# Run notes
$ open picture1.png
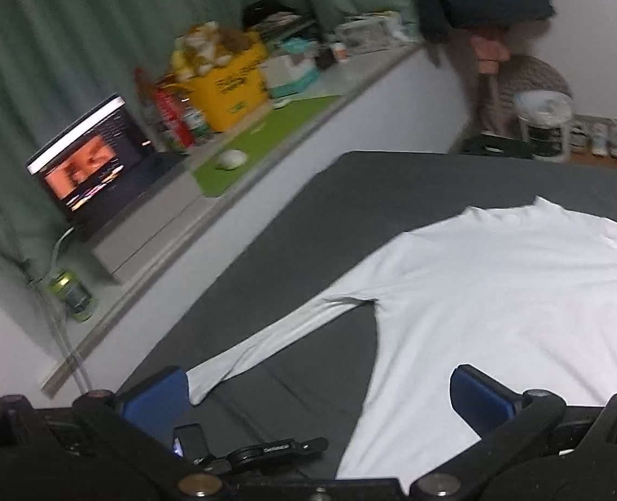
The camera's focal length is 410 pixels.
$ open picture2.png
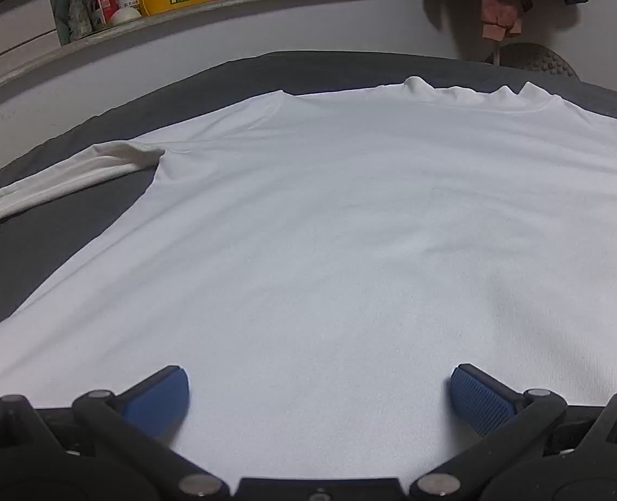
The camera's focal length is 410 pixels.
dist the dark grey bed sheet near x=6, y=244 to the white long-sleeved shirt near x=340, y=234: 31.2 cm
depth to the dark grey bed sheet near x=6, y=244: 30.5 cm
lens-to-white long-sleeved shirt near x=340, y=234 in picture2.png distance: 22.9 cm
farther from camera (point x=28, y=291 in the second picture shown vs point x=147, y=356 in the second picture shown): point x=28, y=291 in the second picture shown
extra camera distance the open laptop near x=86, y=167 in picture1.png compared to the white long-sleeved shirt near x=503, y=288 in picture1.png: 24.3 cm
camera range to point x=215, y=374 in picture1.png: 70.2 cm
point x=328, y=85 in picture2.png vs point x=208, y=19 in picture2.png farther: point x=208, y=19 in picture2.png
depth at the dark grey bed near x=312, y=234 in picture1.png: 92.7 cm
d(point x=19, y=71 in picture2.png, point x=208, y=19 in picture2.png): 41.2 cm
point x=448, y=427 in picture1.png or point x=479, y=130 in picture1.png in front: point x=448, y=427 in picture1.png
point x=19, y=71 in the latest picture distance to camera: 50.4 cm
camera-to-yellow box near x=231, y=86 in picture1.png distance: 132.7 cm
